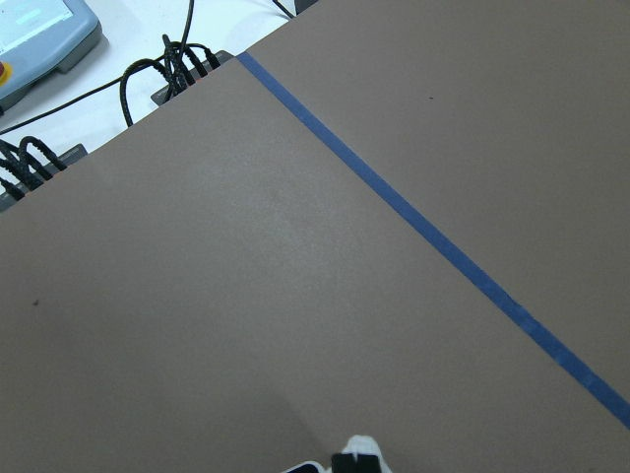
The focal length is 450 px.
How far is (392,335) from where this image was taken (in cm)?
25.7

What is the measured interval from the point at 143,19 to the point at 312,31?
11.32 inches

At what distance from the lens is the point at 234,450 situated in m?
0.237

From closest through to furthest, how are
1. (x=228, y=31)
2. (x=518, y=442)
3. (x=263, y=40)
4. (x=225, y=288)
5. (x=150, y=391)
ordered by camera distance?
(x=518, y=442), (x=150, y=391), (x=225, y=288), (x=263, y=40), (x=228, y=31)

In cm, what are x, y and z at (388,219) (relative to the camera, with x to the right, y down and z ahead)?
(4.6, -1.0, 28.8)

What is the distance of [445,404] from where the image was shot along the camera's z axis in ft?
0.783

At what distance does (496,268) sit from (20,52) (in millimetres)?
529

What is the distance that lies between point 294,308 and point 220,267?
5.5 centimetres

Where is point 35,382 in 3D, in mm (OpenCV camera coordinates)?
(-162, 85, 262)

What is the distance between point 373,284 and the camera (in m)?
0.271

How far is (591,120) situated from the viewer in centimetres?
30.5

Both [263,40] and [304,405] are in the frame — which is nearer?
[304,405]

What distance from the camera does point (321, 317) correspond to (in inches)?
10.42

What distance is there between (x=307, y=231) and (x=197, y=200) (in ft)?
0.261

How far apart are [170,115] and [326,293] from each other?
0.600ft

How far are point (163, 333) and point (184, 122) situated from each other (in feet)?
0.516

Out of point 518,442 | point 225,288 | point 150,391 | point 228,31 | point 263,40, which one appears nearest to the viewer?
point 518,442

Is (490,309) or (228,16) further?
(228,16)

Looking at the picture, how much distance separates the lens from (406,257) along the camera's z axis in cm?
27.6

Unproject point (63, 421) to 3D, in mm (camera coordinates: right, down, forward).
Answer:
(-140, 103, 251)

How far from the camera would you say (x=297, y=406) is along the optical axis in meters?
0.245

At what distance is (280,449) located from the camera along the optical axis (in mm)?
236

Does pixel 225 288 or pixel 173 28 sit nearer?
pixel 225 288
